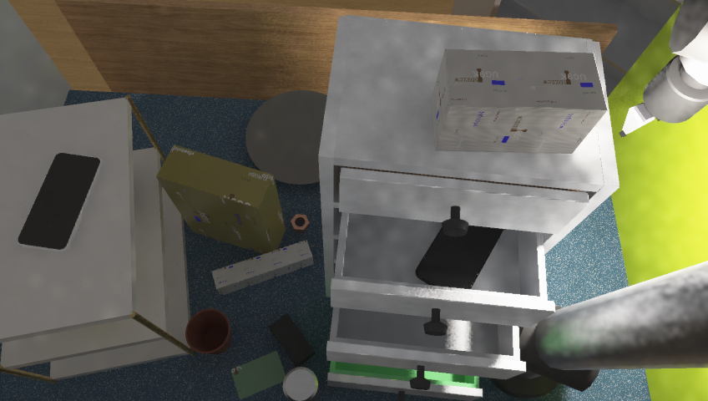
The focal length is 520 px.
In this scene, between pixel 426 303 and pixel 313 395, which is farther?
pixel 313 395

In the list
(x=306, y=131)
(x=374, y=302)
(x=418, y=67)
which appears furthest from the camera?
(x=306, y=131)

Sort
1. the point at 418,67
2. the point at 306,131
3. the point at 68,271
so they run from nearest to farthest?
the point at 418,67, the point at 68,271, the point at 306,131

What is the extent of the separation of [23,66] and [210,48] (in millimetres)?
392

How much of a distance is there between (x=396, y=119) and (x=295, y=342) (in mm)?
522

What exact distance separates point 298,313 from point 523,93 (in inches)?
25.30

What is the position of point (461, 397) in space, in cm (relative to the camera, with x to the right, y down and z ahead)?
(17.5, 32.1, 84.3)

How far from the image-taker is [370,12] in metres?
1.126

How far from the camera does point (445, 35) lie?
0.569 metres

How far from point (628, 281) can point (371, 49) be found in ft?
2.468

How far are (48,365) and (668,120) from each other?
104.6 cm

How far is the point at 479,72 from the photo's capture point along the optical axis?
454 mm

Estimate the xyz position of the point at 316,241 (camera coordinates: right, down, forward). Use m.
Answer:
(-0.073, 0.081, 1.016)

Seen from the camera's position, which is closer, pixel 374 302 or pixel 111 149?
pixel 374 302

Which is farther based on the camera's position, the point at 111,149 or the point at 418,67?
the point at 111,149

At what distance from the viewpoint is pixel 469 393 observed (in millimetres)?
811

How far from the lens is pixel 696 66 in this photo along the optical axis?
0.570 m

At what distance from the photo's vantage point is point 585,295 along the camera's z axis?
0.989 meters

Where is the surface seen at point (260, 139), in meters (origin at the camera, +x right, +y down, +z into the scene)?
(-0.198, -0.129, 1.099)

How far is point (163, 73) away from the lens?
4.326ft

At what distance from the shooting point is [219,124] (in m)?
1.125

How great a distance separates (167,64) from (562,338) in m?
1.097

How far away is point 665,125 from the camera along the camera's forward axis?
0.908m
